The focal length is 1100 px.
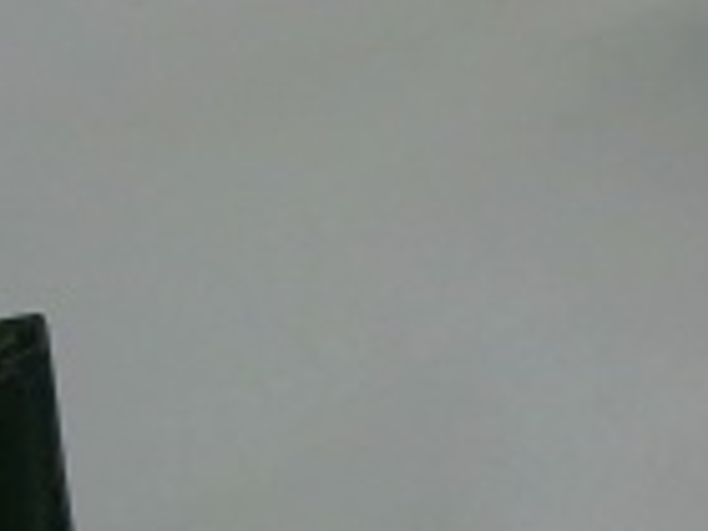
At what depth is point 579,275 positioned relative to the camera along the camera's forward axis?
232 mm

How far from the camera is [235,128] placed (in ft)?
0.929

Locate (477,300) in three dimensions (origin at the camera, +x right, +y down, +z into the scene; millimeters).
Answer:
(27, 8, 229)

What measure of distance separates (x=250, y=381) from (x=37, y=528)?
130 mm

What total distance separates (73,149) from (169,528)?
0.119 meters

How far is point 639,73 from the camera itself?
0.952ft

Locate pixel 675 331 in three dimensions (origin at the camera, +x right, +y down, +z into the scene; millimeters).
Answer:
(66, 13, 218)

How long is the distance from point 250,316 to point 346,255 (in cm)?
2.6

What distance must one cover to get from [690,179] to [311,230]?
9.0cm

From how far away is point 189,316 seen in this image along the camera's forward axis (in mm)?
232

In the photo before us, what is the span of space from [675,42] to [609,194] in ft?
0.240

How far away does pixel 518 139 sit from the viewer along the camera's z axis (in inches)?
10.69

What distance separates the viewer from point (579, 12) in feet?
1.038

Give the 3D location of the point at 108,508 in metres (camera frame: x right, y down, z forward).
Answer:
(-0.042, 0.043, 0.197)

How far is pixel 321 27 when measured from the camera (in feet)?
1.044

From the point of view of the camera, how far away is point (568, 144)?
26.9cm

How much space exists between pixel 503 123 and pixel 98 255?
0.336 ft

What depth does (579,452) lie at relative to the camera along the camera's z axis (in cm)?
19.7
